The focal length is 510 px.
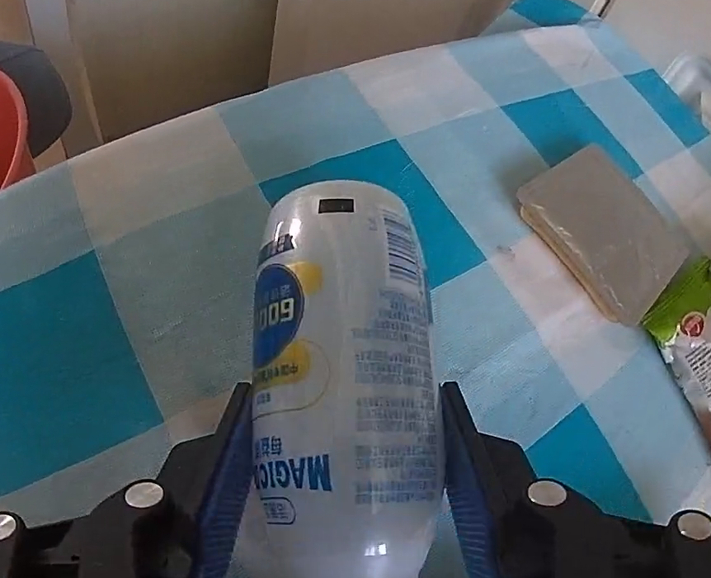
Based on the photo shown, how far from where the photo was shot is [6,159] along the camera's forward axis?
1.037 feet

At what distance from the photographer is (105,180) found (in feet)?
0.480

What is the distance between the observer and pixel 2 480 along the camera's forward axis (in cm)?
10.2

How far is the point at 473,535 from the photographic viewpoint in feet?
0.262

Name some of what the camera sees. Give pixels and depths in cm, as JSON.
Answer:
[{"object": "blue-checked tablecloth", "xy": [45, 352], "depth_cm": 12.0}, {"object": "white plastic bottle", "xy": [346, 352], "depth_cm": 9.5}]

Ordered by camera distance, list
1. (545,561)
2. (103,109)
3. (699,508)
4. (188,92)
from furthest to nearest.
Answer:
(188,92), (103,109), (699,508), (545,561)

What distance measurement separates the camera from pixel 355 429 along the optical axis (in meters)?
0.089

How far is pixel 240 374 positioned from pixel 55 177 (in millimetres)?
91

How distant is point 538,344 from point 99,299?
0.434 feet

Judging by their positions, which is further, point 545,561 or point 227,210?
point 227,210

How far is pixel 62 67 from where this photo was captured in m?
0.547

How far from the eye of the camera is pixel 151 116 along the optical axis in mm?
769

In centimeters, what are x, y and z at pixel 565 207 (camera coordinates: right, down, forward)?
(7.6, -2.9, 17.1)

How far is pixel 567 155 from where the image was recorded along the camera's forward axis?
197 mm

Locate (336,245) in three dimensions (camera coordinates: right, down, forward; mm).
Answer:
(-4, -9, 104)

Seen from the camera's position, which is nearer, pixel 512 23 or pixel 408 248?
pixel 408 248

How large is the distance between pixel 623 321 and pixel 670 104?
177mm

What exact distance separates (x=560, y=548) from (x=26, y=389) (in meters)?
0.129
